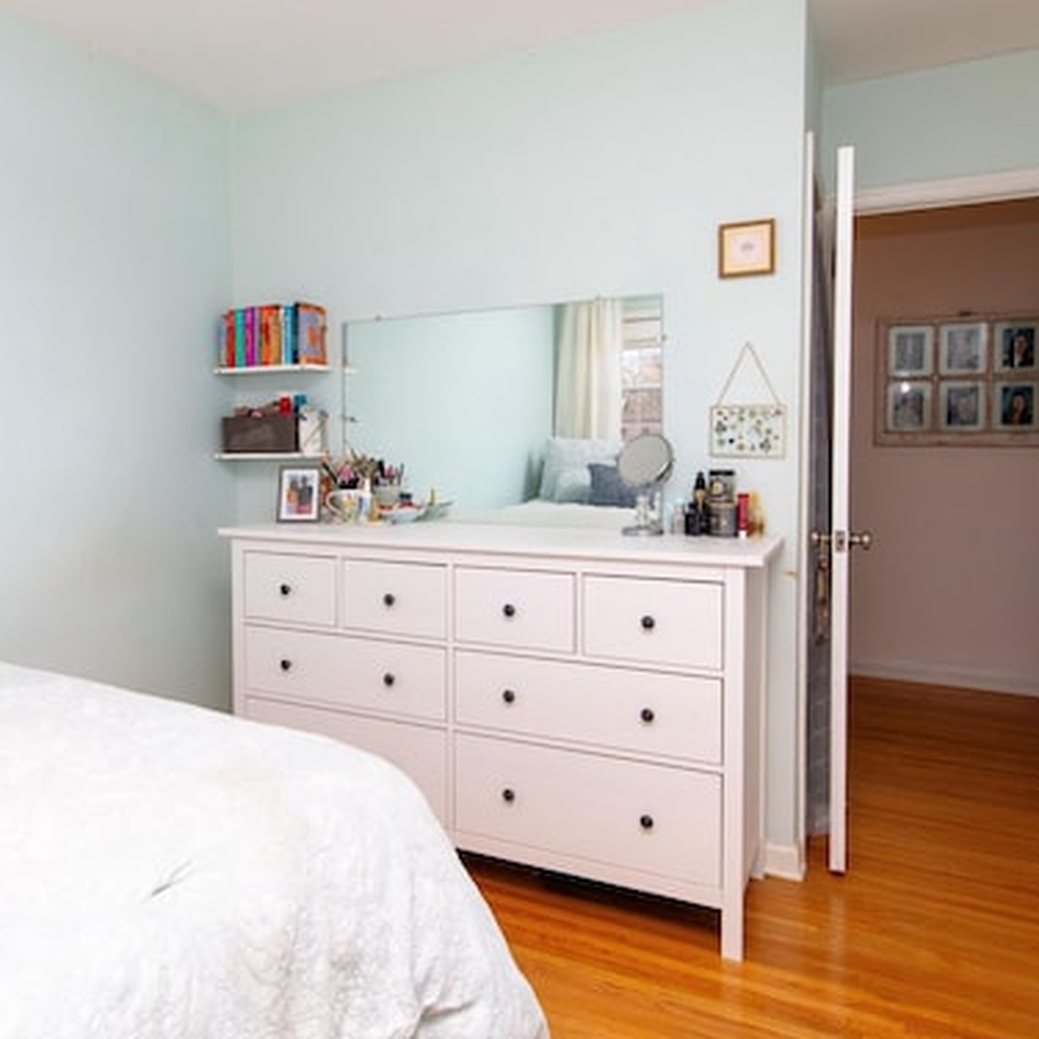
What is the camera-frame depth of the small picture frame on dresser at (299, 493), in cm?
298.2
